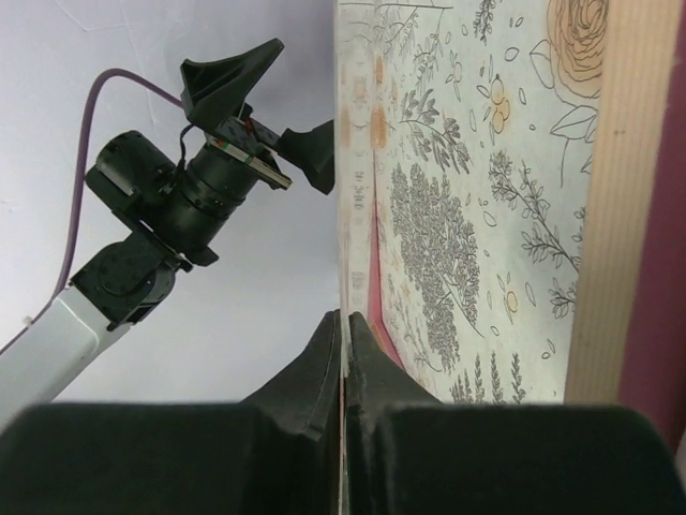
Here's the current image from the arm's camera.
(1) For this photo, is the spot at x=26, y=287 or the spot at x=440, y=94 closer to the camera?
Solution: spot at x=440, y=94
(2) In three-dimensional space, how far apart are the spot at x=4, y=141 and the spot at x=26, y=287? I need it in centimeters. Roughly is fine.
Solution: 20
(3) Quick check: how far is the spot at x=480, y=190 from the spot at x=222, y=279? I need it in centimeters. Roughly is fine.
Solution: 52
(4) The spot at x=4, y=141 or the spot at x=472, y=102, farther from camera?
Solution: spot at x=4, y=141
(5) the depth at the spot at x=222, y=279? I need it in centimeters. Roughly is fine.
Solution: 65
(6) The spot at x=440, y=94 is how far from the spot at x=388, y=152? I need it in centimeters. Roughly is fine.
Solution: 12
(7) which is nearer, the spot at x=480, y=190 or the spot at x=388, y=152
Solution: spot at x=480, y=190
